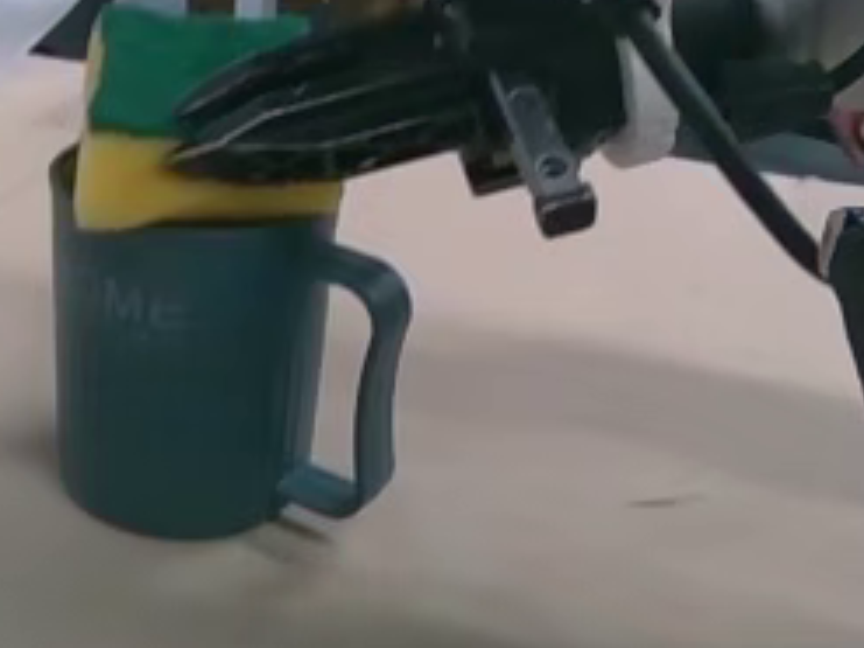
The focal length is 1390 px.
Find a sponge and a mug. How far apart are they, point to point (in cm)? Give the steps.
Sponge: pixel (152, 57), depth ≈ 33.6 cm
Mug: pixel (194, 327), depth ≈ 34.1 cm
Offset across the image ≈ 6.7 cm
Depth offset = 34.1 − 33.6 = 0.5 cm
Straight-line distance = √(offset across the image² + depth offset²) = √(6.7² + 0.5²) = 6.7 cm
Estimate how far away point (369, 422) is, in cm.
35.2
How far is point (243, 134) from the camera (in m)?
0.313
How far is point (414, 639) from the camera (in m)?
0.334
